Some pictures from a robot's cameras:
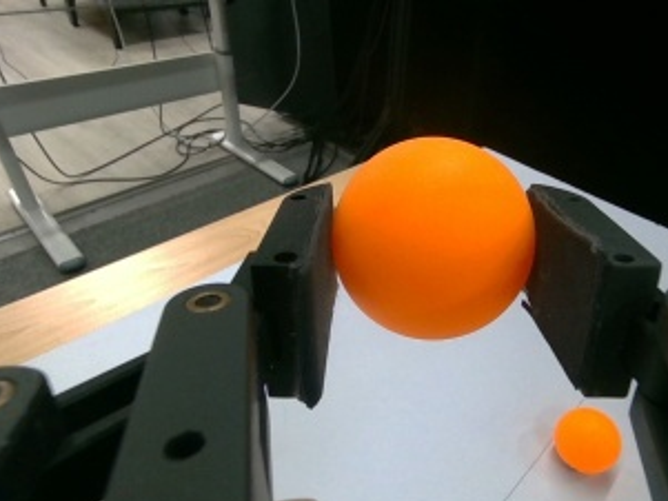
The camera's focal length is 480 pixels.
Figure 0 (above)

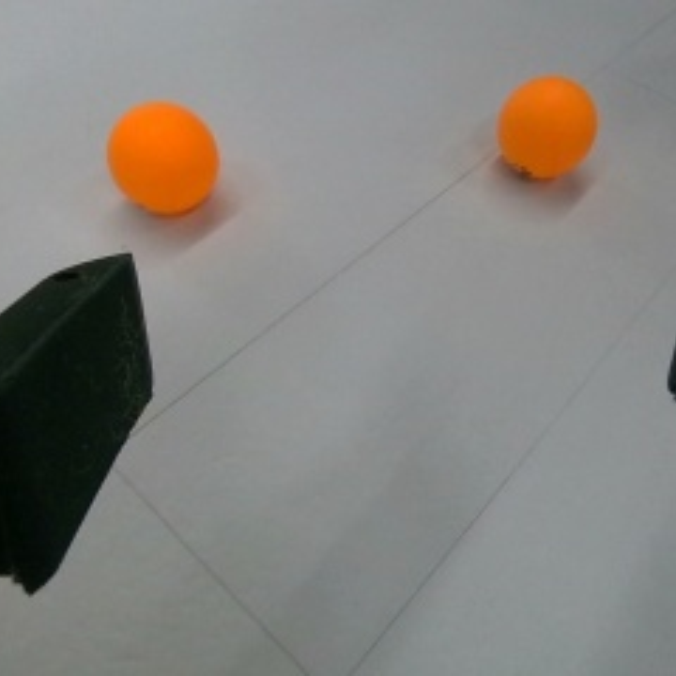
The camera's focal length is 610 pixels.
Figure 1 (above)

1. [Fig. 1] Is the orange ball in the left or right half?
Left.
